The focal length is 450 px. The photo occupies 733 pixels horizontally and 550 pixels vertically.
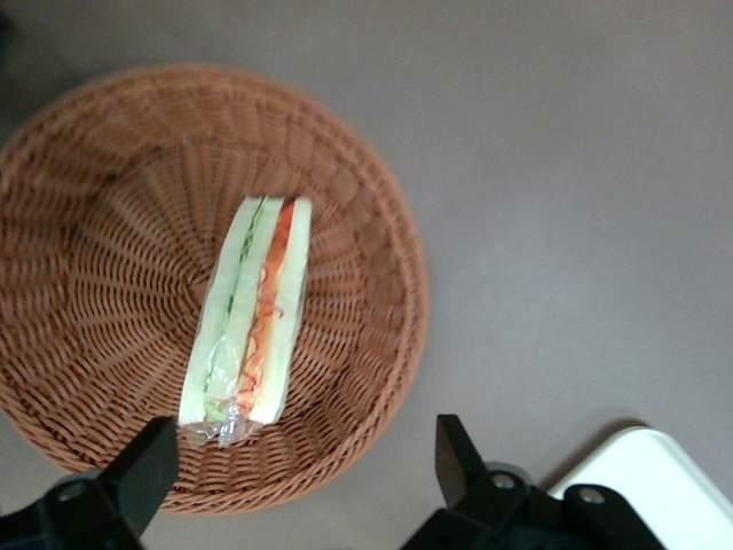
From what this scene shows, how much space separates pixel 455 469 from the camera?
0.127 meters

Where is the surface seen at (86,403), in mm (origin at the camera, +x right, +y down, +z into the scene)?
(-202, 88, 314)

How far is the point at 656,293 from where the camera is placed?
35.2 centimetres

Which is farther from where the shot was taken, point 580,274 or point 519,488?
point 580,274

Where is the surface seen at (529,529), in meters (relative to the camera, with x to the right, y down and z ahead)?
(0.035, 0.054, 0.096)

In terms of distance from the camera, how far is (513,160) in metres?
0.333

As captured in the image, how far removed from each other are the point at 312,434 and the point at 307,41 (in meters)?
0.283

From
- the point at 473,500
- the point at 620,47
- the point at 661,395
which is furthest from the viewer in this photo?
the point at 661,395

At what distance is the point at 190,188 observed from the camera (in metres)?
0.309

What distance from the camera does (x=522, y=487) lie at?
104 millimetres

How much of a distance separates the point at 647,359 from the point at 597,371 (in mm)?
43

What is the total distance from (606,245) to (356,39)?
244 mm

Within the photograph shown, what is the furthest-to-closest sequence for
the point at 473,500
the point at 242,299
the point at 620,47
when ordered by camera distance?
1. the point at 620,47
2. the point at 242,299
3. the point at 473,500

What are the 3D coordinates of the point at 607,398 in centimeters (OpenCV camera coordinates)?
(19.4, 9.6, 36.1)

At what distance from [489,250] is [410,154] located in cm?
9.4

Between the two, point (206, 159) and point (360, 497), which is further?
point (360, 497)

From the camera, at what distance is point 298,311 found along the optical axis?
0.924 ft

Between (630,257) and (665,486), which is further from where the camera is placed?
(665,486)

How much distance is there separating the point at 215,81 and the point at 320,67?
8.6 cm

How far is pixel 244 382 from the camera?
0.833 ft

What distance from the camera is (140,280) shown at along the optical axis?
1.033ft

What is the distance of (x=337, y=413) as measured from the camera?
32.3 centimetres

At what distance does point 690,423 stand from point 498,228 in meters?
0.232
